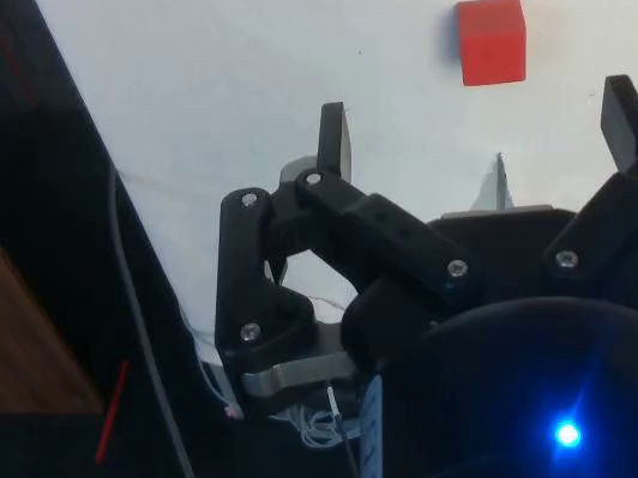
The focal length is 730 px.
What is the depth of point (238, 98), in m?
0.656
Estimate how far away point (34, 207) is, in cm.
137.5
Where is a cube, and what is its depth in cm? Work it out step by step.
Location: (492, 40)
Endpoints: (460, 44), (526, 37)
Apparent span = sqrt((526 - 460)^2 + (44 - 37)^2) = 66 px
True span ≈ 4.9 cm
Depth = focal length * true span / apparent span = 730 * 4.9 / 66 = 54.2 cm
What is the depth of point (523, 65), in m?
0.564
